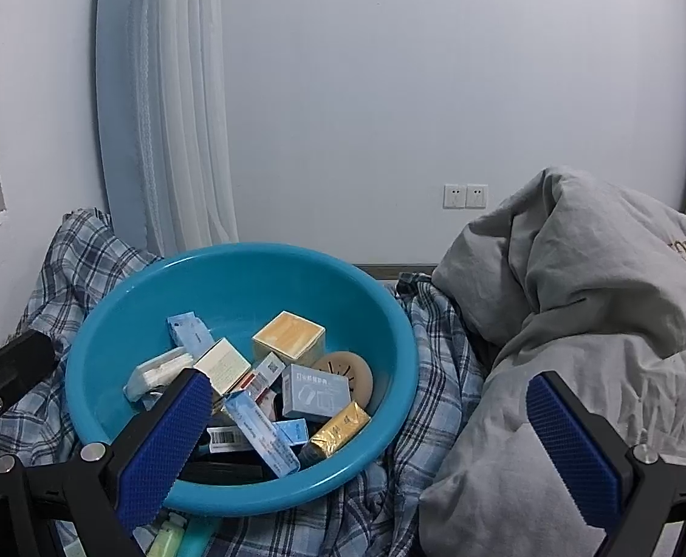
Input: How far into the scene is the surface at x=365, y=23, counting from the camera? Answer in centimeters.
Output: around 104.3 cm
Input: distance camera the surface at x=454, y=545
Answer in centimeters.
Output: around 15.7 cm
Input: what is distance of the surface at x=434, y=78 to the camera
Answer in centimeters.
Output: around 112.4 cm
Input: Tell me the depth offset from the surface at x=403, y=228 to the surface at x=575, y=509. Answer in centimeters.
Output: around -129.9 cm
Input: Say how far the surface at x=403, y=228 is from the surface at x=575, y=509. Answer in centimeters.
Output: around 133.9 cm
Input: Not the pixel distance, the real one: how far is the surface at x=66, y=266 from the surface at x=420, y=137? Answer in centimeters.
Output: around 116.1 cm
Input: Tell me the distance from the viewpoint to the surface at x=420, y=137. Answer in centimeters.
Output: around 123.8 cm
